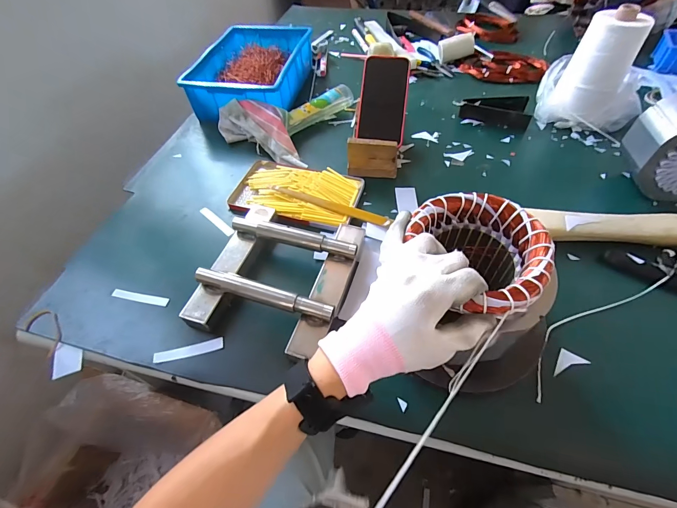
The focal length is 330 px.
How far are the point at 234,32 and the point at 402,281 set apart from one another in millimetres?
799

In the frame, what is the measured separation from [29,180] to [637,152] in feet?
4.396

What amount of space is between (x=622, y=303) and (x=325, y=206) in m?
0.403

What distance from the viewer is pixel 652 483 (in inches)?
12.71

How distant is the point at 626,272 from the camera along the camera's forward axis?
16.70 inches

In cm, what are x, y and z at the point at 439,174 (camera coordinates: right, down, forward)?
(17.0, -13.4, 56.7)

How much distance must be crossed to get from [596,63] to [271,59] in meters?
0.602

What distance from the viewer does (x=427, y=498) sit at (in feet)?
2.884

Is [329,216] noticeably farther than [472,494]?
No

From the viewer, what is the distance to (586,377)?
1.194 feet

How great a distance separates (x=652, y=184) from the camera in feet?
1.605

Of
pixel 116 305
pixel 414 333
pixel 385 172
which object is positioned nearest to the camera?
pixel 414 333

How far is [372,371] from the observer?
25.7cm

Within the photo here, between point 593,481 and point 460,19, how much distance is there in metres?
1.045

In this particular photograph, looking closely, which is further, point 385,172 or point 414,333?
point 385,172

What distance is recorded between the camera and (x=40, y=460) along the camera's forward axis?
686 millimetres

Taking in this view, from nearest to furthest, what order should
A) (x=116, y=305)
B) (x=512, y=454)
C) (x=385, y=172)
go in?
(x=512, y=454) < (x=116, y=305) < (x=385, y=172)

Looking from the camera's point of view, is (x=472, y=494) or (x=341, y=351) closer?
(x=341, y=351)

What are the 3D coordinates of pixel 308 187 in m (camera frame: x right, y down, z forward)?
(-0.049, -0.108, 0.540)

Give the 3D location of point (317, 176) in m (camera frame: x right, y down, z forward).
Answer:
(-0.035, -0.129, 0.556)

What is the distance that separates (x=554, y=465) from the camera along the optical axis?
1.063ft

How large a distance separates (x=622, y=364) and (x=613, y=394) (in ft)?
0.122

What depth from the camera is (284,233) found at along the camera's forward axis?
443 millimetres
